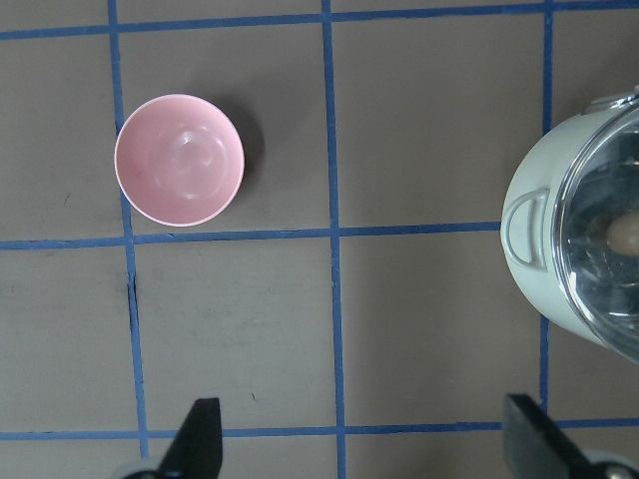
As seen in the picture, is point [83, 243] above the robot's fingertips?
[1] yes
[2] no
[1]
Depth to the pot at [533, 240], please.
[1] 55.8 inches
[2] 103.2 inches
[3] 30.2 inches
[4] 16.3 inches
[4]
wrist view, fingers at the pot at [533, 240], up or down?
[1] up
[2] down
[1]
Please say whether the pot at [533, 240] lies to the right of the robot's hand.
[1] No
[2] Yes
[2]
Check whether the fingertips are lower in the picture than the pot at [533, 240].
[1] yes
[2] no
[1]
